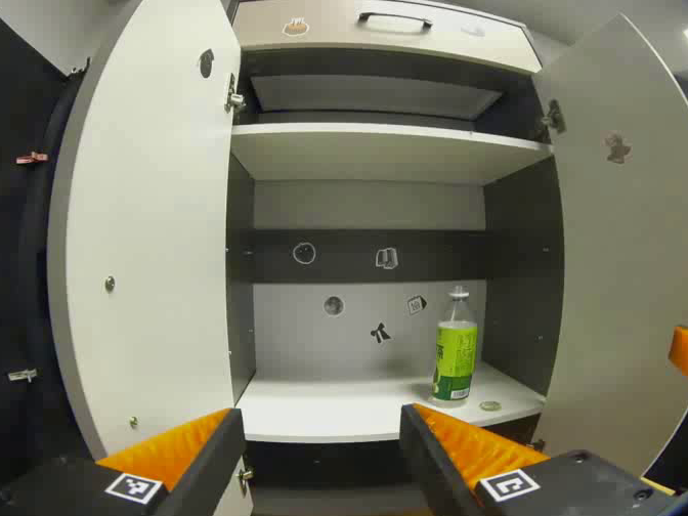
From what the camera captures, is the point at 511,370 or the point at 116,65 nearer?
the point at 116,65

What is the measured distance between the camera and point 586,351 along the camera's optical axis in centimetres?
33.7

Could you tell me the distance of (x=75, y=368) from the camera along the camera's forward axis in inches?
4.44

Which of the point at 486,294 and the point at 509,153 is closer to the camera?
the point at 509,153

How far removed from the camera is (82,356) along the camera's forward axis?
0.389 ft

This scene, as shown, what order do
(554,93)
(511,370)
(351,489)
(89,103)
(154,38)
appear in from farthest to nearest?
(511,370) → (351,489) → (554,93) → (154,38) → (89,103)

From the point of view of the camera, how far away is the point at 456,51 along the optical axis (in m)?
0.395

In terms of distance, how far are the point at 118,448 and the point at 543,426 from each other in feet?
1.802

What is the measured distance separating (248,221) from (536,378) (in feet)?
2.024

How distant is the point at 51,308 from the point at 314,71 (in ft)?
1.767

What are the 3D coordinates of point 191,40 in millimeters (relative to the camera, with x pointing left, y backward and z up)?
(139, -220, 236)

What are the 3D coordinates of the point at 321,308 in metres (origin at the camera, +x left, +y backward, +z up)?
(0.044, -0.654, -0.117)

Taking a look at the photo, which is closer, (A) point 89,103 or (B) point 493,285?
(A) point 89,103

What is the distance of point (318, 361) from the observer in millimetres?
651

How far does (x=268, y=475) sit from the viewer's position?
0.489m

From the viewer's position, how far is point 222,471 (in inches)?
4.18

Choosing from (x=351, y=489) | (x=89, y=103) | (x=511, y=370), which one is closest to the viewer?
(x=89, y=103)

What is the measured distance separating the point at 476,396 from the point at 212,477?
1.698ft

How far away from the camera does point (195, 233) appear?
0.287m

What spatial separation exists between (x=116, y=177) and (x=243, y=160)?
381 millimetres

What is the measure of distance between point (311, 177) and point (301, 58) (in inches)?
10.84

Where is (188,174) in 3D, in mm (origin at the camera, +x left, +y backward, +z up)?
(140, -266, 87)

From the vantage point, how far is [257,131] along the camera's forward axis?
0.401 metres
